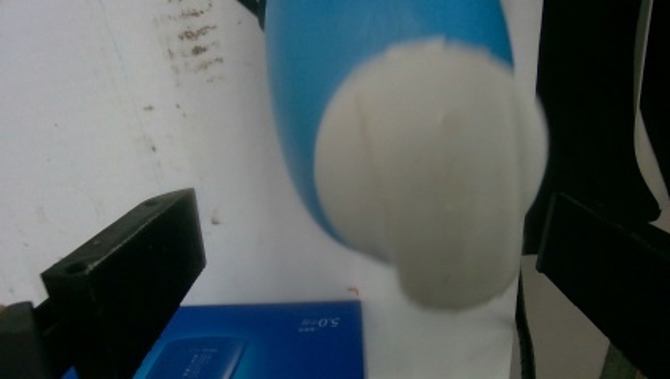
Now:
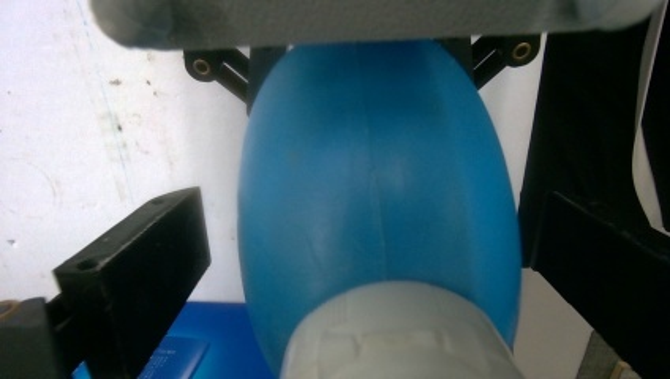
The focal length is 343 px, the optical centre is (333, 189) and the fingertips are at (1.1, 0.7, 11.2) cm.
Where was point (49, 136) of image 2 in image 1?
[91, 161]
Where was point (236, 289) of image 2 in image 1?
[266, 290]
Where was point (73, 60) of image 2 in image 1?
[111, 92]
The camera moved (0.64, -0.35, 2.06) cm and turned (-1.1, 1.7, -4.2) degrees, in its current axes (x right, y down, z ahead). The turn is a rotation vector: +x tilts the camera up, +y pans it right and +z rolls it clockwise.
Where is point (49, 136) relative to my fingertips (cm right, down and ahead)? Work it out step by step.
Match in image 1: (91, 161)
Lens distortion: small
Corrected for the turn = (91, 161) rotated by (1.1, -1.7, 4.2) degrees = (78, 135)
Parallax in x = 78 - 49 = 29 px
Pixels from centre = 78 - 333 = -255 px
Depth = (focal length * move right - pixels from centre * move ahead) / parallax = (343 * 0.64 - (-255) * 2.06) / 29 = (219.52 - (-525.3)) / 29 = 744.82 / 29 = 25.7 cm
Right of the camera ≈ -21.5 cm
Down from the camera ≈ -4.0 cm
From the fingertips = (right, down, depth) - fingertips = (-21.5, -4.0, 25.7) - (1.1, 0.7, 11.2) = (-22.6, -4.7, 14.5) cm
Is that point where the fingertips would close? no
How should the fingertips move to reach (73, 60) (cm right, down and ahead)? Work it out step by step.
Match in image 1: (111, 92)
Lens distortion: small
Corrected for the turn = (111, 92) rotated by (1.1, -1.7, 4.2) degrees = (103, 66)
Parallax in x = 103 - 73 = 30 px
Pixels from centre = 103 - 333 = -230 px
Depth = (focal length * move right - pixels from centre * move ahead) / parallax = (343 * 0.64 - (-230) * 2.06) / 30 = (219.52 - (-473.8)) / 30 = 693.32 / 30 = 23.1 cm
Right of the camera ≈ -17.7 cm
Down from the camera ≈ -8.7 cm
From the fingertips = (right, down, depth) - fingertips = (-17.7, -8.7, 23.1) - (1.1, 0.7, 11.2) = (-18.8, -9.4, 11.9) cm
Is that point where the fingertips would close? no
